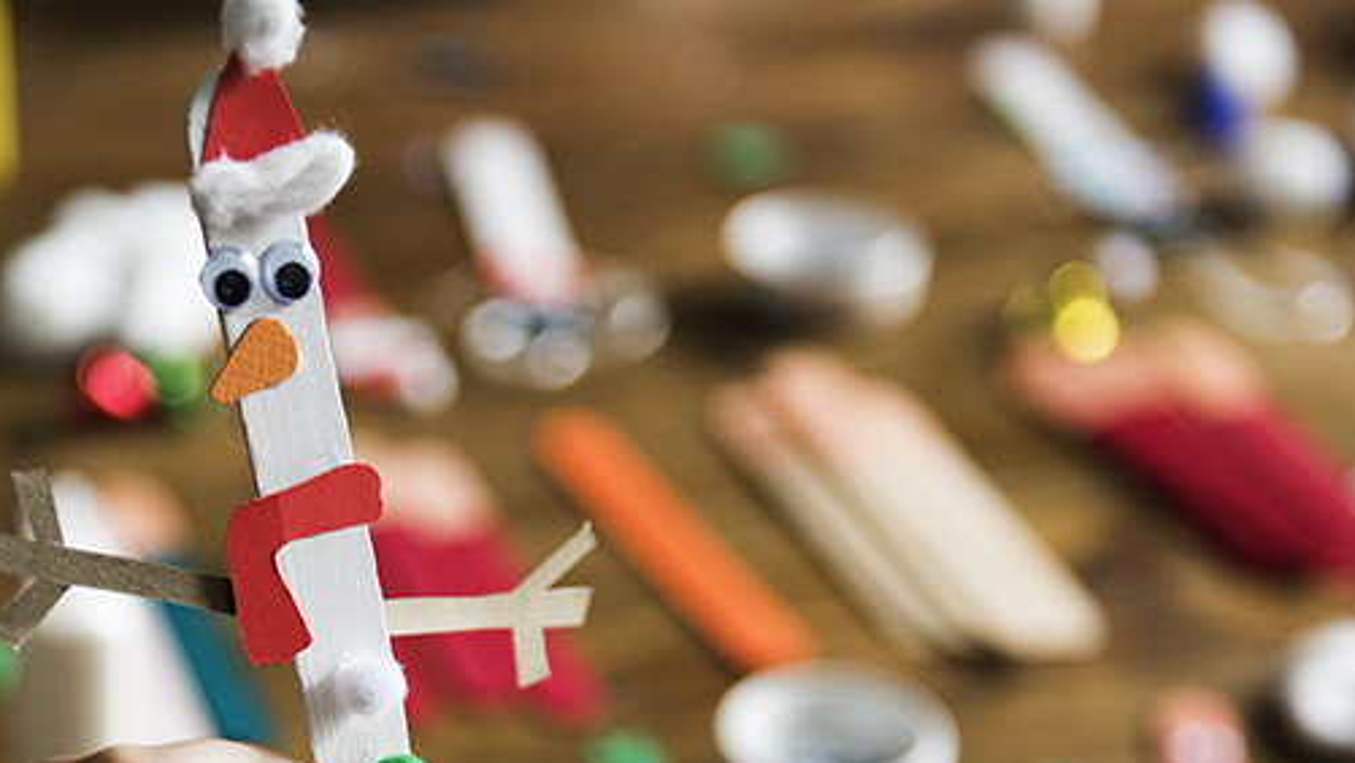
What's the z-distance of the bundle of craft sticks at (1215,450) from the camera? Approximately 620 mm.
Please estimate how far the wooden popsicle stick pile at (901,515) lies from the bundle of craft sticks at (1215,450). Approximately 94 mm.
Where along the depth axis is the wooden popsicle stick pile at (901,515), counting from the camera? Approximately 596 mm.
